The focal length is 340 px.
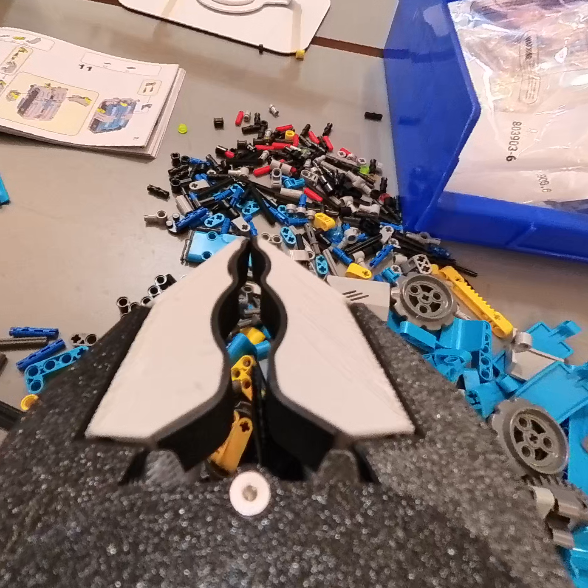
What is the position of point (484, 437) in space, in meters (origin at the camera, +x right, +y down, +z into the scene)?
(0.034, 0.026, 0.070)

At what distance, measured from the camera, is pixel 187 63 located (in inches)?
12.55

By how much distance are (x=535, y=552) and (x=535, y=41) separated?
320 mm

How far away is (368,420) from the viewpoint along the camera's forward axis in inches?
2.75

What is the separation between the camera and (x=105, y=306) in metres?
0.192

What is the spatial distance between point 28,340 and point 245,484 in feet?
0.590

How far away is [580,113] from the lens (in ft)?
0.727

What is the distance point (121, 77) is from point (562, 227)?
1.180 ft

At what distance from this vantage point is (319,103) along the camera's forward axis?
0.326 m

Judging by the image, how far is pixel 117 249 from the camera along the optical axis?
8.31 inches

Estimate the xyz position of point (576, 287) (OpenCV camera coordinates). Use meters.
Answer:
(0.199, -0.006, 0.276)

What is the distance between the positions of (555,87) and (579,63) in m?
0.029

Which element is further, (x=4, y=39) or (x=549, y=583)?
(x=4, y=39)

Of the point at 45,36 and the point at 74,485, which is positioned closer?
the point at 74,485

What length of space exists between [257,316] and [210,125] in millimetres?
188

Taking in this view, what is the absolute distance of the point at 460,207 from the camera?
218mm

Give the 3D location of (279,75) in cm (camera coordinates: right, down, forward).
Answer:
(-1.9, -22.2, 33.6)

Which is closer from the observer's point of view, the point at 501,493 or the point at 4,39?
the point at 501,493

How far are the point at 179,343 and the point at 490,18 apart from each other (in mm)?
353

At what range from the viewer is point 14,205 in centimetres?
20.9

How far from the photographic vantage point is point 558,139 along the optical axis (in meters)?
0.221
